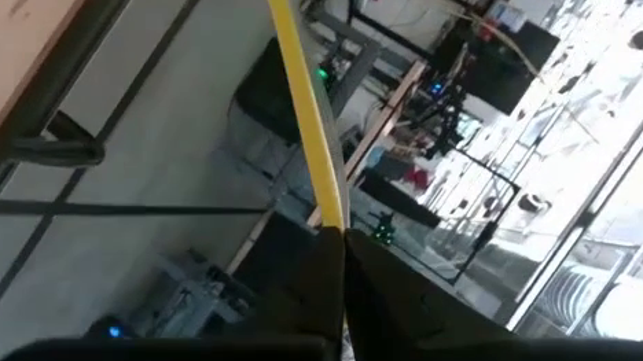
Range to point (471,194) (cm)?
around 382.8 centimetres
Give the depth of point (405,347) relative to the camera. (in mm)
around 62 millimetres
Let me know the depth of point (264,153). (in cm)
around 300.4 centimetres
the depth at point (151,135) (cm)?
around 212.0 centimetres
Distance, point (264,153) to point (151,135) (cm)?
around 98.6 centimetres
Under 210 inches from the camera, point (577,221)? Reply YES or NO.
YES
